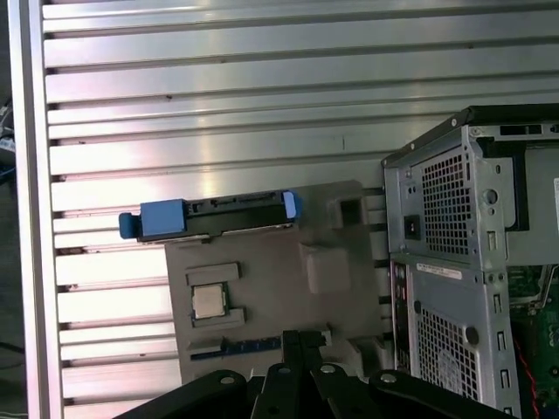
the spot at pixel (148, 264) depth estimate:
14.7 inches
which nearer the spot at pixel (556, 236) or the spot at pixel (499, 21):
the spot at pixel (556, 236)
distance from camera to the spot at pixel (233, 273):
14.1 inches
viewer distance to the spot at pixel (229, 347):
13.8 inches
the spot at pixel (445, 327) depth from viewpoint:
10.0 inches
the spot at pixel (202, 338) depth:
14.2 inches
